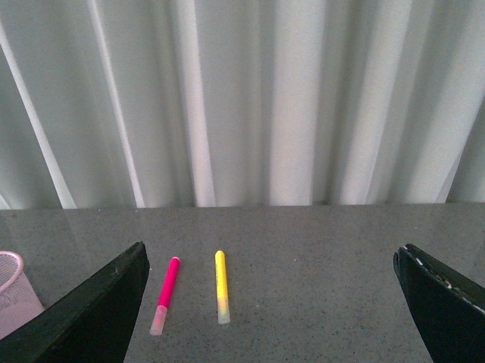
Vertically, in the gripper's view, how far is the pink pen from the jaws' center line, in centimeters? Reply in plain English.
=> Nudge it 28.5 cm down.
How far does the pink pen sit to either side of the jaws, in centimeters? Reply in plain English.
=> Roughly 12.0 cm to the left for the pink pen.
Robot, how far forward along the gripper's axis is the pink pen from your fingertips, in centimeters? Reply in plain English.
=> 21.9 cm forward.
